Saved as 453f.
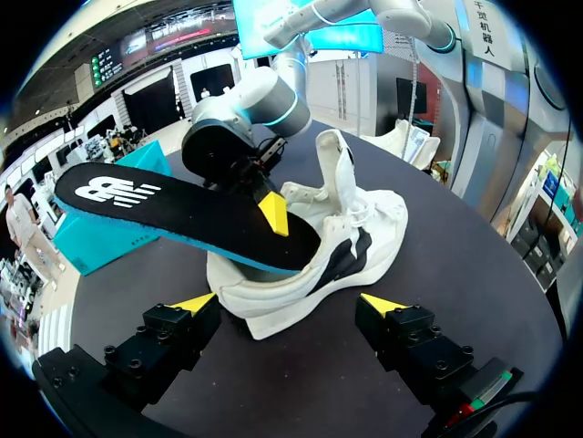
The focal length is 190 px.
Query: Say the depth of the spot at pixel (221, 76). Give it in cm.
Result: 458.1
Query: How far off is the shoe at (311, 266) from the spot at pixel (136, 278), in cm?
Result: 32.5
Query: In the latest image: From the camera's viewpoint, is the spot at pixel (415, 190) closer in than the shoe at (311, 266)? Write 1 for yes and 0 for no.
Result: 0
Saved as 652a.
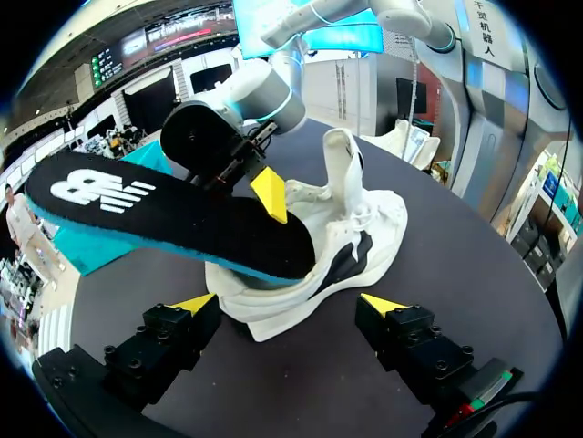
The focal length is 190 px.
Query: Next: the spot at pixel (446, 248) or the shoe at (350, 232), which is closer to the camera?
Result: shoe at (350, 232)
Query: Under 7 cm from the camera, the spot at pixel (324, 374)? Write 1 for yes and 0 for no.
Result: 0
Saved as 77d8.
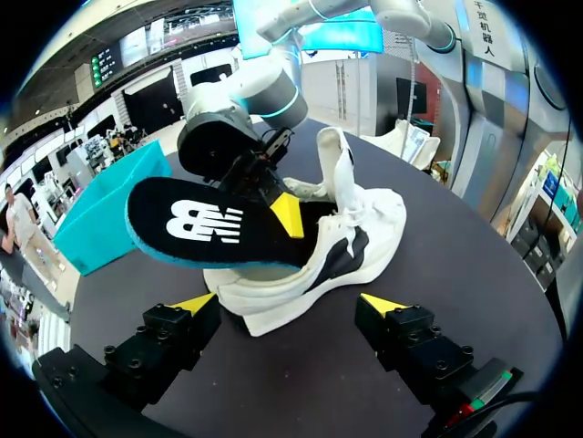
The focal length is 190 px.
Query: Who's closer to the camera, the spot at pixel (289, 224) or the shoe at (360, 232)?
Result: spot at pixel (289, 224)
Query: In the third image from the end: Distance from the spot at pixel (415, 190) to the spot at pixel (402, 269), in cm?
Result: 22.1
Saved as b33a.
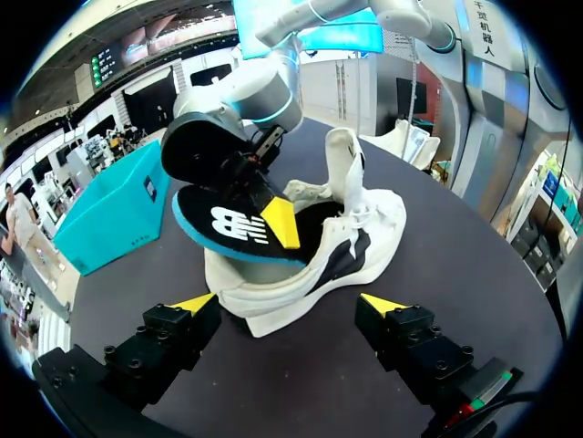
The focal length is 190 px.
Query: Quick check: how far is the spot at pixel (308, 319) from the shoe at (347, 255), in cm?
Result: 8.8
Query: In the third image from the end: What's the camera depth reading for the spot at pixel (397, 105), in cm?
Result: 141.6
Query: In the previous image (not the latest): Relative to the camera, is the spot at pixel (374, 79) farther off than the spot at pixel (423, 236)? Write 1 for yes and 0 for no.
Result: 1
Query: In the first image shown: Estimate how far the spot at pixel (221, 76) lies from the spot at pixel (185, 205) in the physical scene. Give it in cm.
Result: 683.0
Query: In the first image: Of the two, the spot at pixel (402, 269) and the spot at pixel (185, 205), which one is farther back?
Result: spot at pixel (402, 269)
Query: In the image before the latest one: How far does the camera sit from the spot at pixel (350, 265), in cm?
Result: 19.6
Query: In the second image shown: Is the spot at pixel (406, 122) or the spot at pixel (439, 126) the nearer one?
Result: spot at pixel (406, 122)
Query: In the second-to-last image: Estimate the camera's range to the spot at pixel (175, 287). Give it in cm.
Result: 25.0
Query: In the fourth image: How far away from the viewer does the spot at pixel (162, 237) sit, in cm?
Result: 33.6
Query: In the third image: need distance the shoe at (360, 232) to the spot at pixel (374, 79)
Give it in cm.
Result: 193.8
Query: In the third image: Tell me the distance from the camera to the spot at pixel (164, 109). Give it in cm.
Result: 443.8
